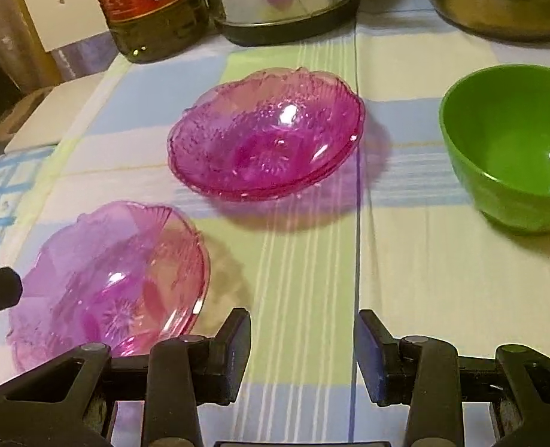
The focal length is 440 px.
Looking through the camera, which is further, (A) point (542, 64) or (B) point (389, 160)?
(A) point (542, 64)

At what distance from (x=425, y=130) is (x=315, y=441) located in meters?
0.298

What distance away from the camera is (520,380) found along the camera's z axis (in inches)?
2.82

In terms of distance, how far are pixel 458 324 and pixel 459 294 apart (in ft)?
0.077

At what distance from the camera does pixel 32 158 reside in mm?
1112

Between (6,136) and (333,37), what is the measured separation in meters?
1.794

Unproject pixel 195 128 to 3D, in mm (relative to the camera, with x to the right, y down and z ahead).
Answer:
(-81, -95, 441)

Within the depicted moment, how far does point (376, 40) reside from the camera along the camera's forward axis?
21.05 inches

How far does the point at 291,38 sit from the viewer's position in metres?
0.573

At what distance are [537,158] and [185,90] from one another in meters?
0.427

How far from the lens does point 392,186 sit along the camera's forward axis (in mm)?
374

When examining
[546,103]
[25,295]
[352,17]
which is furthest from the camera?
[352,17]

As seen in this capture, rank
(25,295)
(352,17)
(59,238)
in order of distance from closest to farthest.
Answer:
(25,295), (59,238), (352,17)

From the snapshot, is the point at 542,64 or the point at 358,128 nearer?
the point at 358,128

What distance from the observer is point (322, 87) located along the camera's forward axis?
43.0 centimetres

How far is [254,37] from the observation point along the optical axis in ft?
1.911

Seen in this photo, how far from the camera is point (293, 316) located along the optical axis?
32.2 centimetres

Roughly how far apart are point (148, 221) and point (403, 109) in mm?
272

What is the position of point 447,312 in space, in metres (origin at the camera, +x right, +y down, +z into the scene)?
(0.118, 0.062, 0.289)

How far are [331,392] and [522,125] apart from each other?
26.4 centimetres

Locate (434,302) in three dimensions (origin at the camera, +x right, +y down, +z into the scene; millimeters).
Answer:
(111, 56, 296)

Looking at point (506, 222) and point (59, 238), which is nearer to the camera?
point (506, 222)

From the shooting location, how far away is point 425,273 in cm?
31.3
